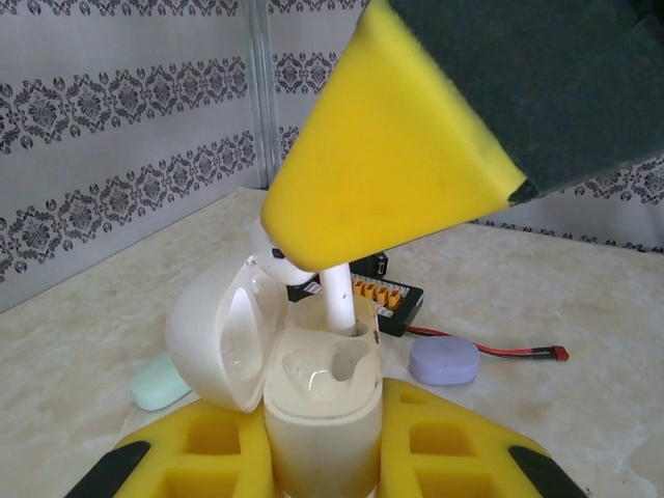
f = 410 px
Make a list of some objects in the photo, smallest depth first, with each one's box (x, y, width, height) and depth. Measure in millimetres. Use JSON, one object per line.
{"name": "mint green soap bar", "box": [130, 352, 61, 59], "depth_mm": 334}
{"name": "purple soap bar", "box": [409, 336, 71, 49], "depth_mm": 345}

